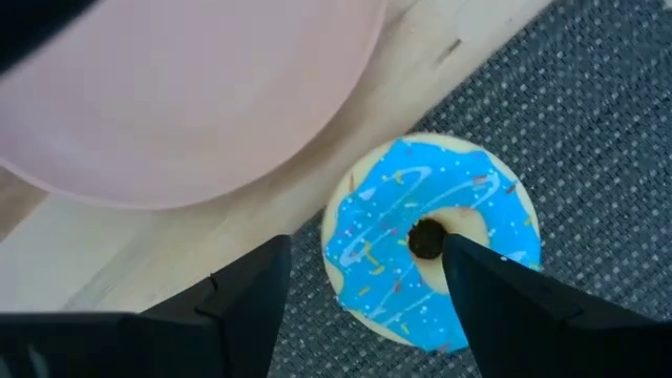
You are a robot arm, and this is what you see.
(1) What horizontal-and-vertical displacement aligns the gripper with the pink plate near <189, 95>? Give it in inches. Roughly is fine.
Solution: left by 3; up by 2
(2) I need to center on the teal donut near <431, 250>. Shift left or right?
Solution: right
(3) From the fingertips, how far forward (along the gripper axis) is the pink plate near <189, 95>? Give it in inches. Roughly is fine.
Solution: 2
